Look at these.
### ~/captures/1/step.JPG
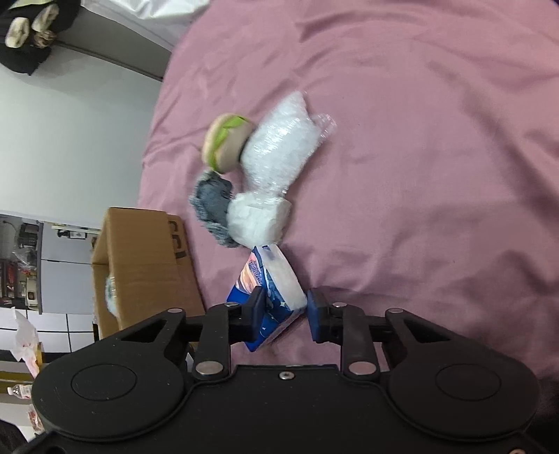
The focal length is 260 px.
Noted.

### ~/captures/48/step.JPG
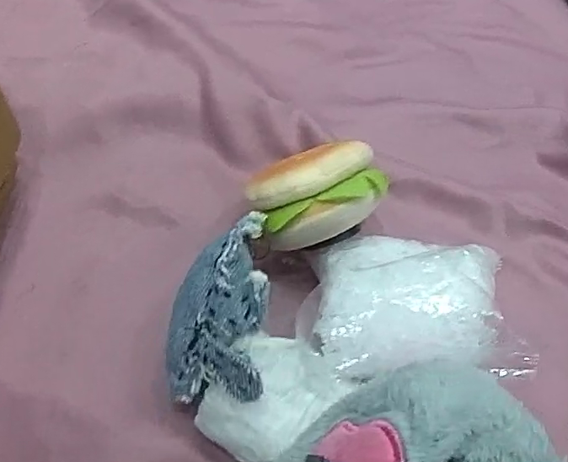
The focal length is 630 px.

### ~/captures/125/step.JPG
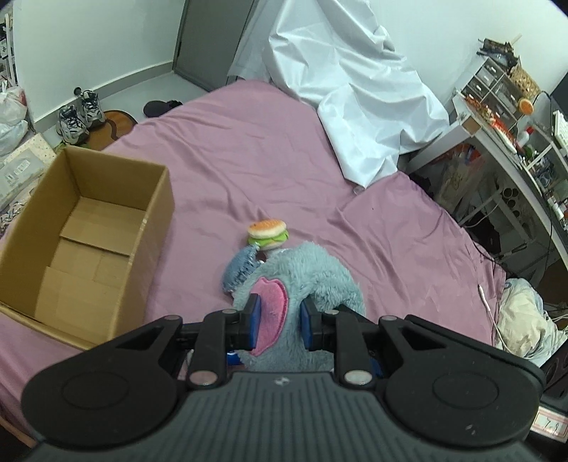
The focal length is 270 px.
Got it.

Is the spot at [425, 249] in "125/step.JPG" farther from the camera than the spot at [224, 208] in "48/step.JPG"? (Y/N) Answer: Y
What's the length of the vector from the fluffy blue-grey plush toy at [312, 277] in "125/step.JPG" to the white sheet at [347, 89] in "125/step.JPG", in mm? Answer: roughly 631 millimetres
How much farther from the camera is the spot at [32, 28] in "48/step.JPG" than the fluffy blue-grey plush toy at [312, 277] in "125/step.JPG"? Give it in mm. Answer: 151 millimetres
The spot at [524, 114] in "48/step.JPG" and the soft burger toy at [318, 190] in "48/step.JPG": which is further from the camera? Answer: the spot at [524, 114] in "48/step.JPG"
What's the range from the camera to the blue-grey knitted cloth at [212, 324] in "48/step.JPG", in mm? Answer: roughly 186 millimetres
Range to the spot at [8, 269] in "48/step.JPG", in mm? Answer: roughly 233 millimetres
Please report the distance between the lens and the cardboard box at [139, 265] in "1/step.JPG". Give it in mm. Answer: roughly 226 millimetres
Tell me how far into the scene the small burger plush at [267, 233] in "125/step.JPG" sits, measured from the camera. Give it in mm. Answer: roughly 309 millimetres
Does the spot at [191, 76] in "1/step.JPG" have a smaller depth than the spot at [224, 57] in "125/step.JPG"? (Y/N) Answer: Y
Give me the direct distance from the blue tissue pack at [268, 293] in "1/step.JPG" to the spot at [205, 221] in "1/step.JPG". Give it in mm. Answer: roughly 82 millimetres
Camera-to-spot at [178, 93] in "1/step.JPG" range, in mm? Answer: roughly 363 millimetres
